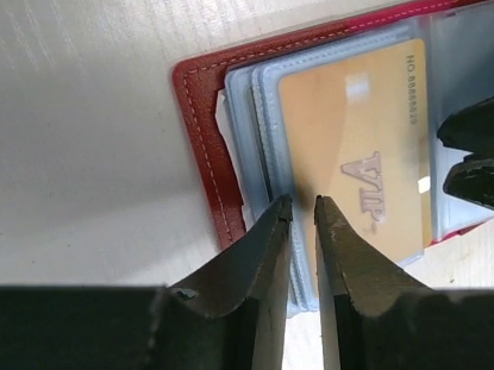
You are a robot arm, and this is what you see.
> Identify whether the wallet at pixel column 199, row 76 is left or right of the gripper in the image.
left
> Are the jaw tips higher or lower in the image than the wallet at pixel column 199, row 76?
lower
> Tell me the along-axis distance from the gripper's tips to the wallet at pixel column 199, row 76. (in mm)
roughly 21 mm
